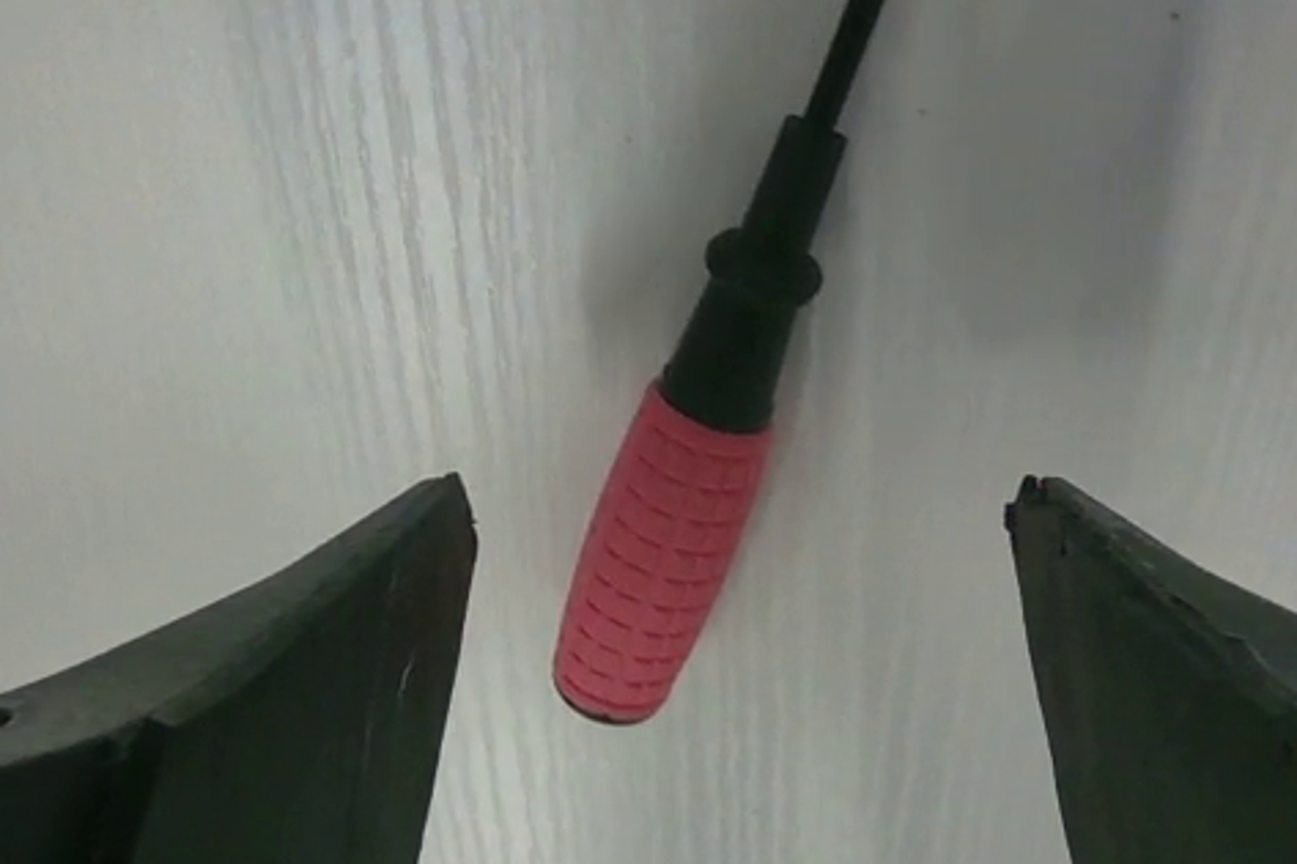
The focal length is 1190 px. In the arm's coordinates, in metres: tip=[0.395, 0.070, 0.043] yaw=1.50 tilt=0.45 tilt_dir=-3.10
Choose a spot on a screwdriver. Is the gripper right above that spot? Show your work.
Screwdriver: pixel (689, 462)
Spot straight below the gripper: (749, 430)
Offset right in the picture ≈ -0.009 m
Offset up in the picture ≈ -0.004 m
Picture right, in the arm's axes = (cos(yaw), sin(yaw)) = (cos(1.50), sin(1.50)) = (0.071, 0.997)
Picture up, in the arm's axes = (-sin(yaw), cos(yaw)) = (-0.997, 0.071)
Move = offset right × picture right + offset up × picture up = -0.009 × (0.071, 0.997) + (-0.004) × (-0.997, 0.071) = (0.003, -0.009) m
New position = tip + move = (0.395, 0.070) + (0.003, -0.009) = (0.398, 0.061) m
Distance to move = √(0.003² + (-0.009)²) = 0.009 m
Lined up (within 0.02 m)? 0.009 < 0.02, so yes
